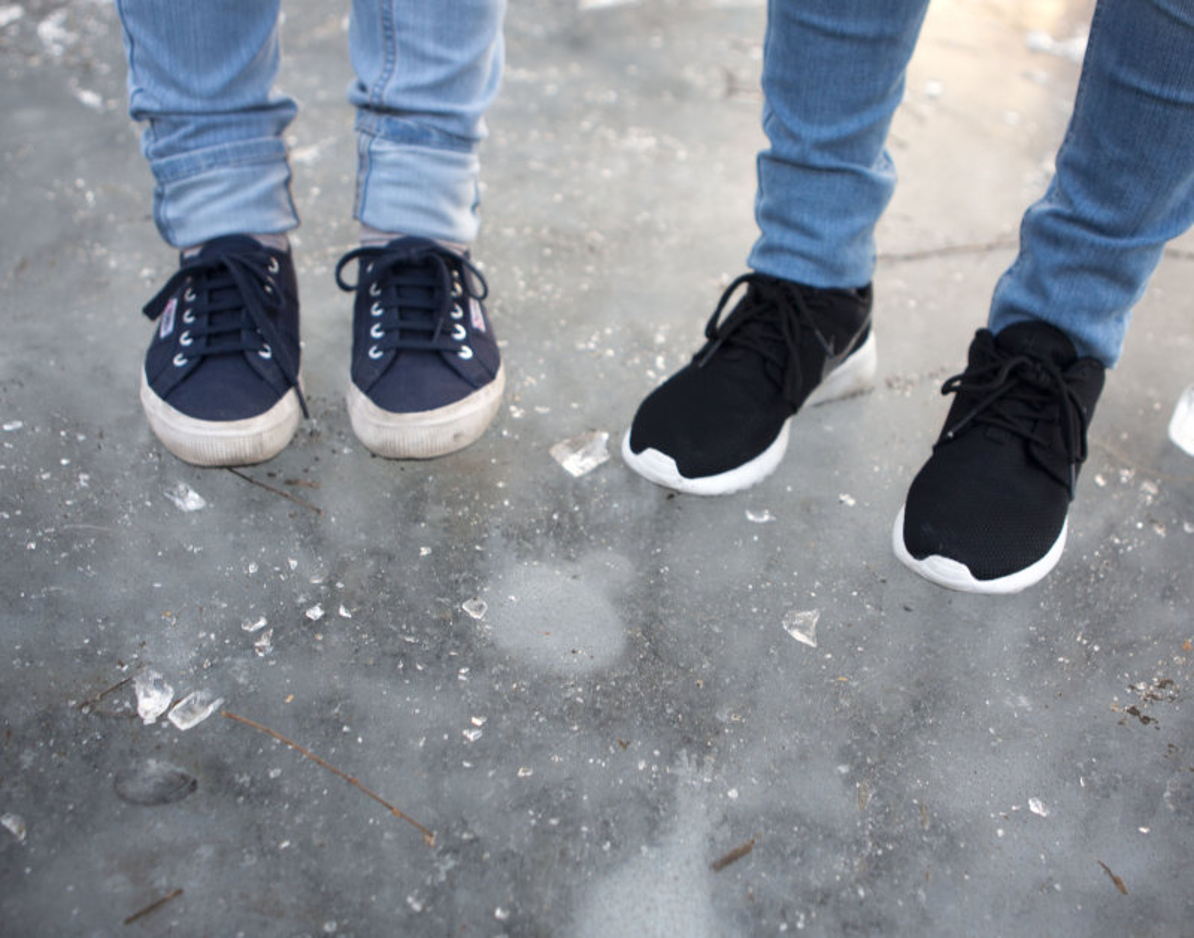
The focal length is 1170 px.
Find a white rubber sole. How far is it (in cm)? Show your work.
Pixel: (772, 455)
Edge pixels: (661, 485), (876, 363)
Apparent span = sqrt((876 - 661)^2 + (485 - 363)^2) = 247 px
Actual span ≈ 16.3 cm
Distance = focal length * actual span / apparent span = 1170 * 16.3 / 247 = 77.2 cm
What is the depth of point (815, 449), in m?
0.822
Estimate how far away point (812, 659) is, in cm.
68.7
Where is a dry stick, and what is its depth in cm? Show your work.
Pixel: (336, 771)
Edge pixels: (221, 710), (435, 837)
Apparent span = sqrt((435 - 221)^2 + (837 - 710)^2) = 249 px
Actual span ≈ 12.7 cm
Distance = focal length * actual span / apparent span = 1170 * 12.7 / 249 = 59.7 cm
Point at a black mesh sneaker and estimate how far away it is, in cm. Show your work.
Pixel: (1003, 463)
Edge pixels: (952, 588), (1054, 328)
Apparent span = sqrt((1054 - 952)^2 + (588 - 328)^2) = 279 px
Actual span ≈ 17.2 cm
Distance = focal length * actual span / apparent span = 1170 * 17.2 / 279 = 72.1 cm
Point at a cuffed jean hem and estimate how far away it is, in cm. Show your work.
Pixel: (224, 193)
Edge pixels: (154, 205), (290, 181)
Apparent span = sqrt((290 - 154)^2 + (205 - 181)^2) = 138 px
Actual span ≈ 9.1 cm
Distance = focal length * actual span / apparent span = 1170 * 9.1 / 138 = 77.2 cm
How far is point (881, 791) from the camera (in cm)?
63.2
